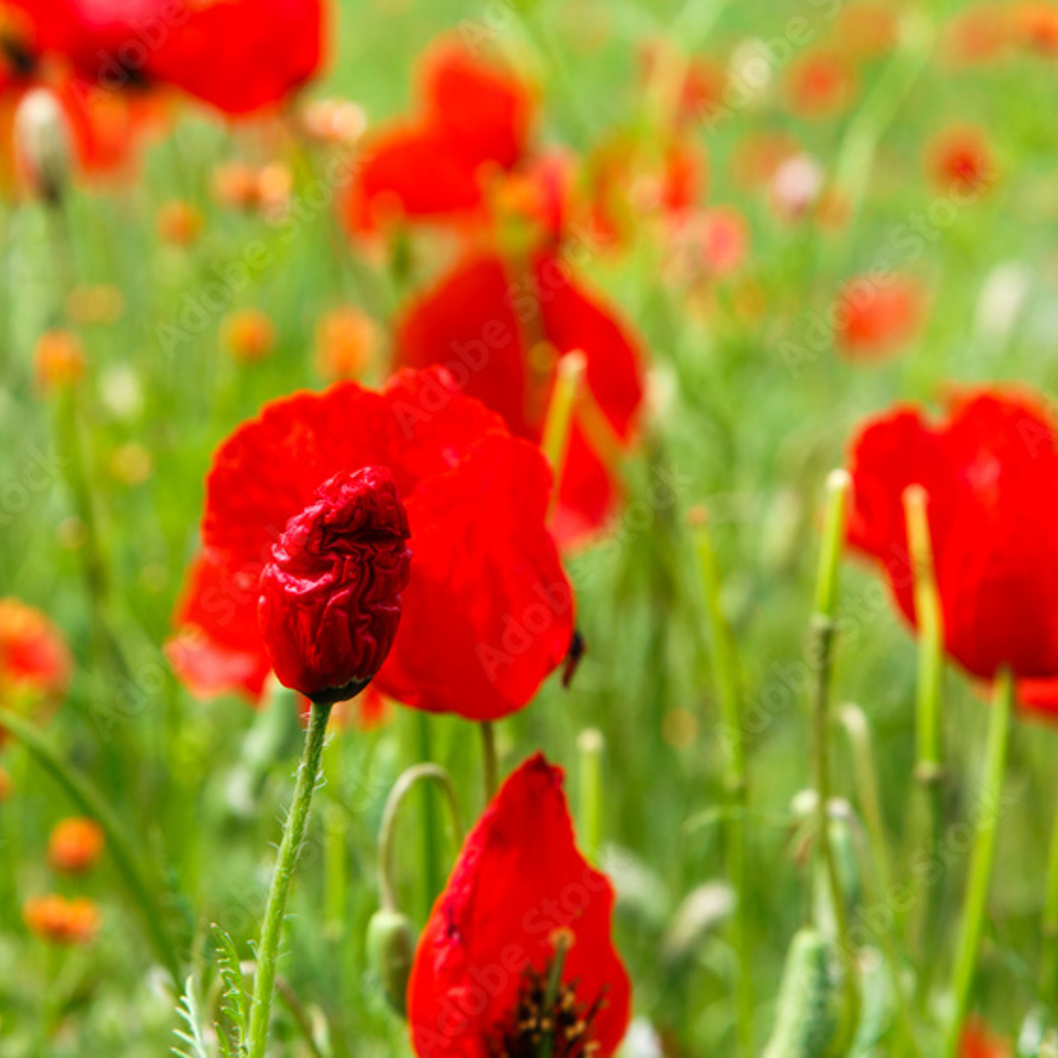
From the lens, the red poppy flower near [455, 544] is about 41.9 cm away.
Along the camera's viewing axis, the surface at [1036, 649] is 50.1 cm out.
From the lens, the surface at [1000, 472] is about 50.4 cm away.
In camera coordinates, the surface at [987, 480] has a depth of 50.9 cm.
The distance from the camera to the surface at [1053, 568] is 49.5 cm.
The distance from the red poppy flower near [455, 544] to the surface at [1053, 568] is 13.8 cm.
